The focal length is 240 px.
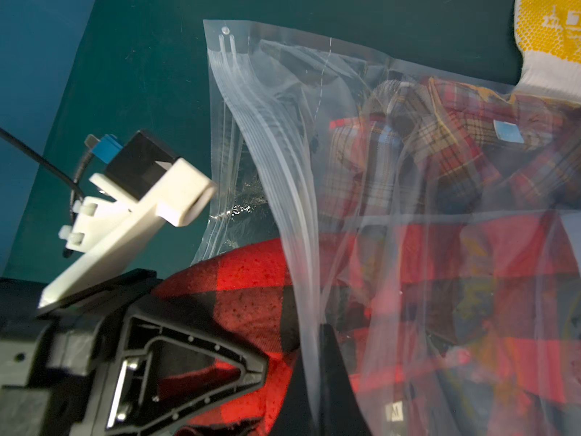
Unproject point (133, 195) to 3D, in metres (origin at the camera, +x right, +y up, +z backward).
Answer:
(-0.082, 0.011, -0.137)

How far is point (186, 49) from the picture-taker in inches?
15.17

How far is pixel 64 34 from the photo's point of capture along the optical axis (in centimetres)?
43.2

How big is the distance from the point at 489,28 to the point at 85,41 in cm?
61.3

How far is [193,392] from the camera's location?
128mm

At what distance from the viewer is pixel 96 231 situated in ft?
0.47

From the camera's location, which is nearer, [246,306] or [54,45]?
[246,306]

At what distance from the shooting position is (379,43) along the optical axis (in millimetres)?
301

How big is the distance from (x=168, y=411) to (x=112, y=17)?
21.95 inches

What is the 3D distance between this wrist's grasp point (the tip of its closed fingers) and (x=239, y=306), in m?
0.06

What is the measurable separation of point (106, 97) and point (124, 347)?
1.427 feet

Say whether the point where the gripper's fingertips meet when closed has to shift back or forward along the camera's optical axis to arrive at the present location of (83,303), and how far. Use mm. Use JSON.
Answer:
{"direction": "forward", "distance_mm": 34}

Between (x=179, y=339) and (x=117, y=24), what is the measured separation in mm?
518

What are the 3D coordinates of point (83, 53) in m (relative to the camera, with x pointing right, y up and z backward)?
(-0.346, 0.258, -0.442)

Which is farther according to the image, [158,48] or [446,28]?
[158,48]

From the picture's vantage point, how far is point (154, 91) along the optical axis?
0.39m

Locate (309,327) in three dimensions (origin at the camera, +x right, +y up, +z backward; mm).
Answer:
(7, -36, -87)

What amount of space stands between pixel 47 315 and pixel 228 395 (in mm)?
91

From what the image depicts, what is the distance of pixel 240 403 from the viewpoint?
13.0cm

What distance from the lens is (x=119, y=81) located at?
0.41 m

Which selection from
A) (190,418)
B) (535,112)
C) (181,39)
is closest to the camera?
(190,418)

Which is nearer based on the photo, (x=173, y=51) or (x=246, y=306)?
(x=246, y=306)

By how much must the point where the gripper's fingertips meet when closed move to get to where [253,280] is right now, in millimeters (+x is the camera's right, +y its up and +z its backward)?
(-30, 17, -48)

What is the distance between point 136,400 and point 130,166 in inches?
4.33

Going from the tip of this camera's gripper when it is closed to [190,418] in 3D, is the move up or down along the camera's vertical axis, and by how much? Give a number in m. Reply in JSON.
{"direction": "down", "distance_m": 0.042}

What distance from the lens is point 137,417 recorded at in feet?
0.41

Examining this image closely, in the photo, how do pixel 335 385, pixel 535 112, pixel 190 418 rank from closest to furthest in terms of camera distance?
pixel 335 385
pixel 190 418
pixel 535 112
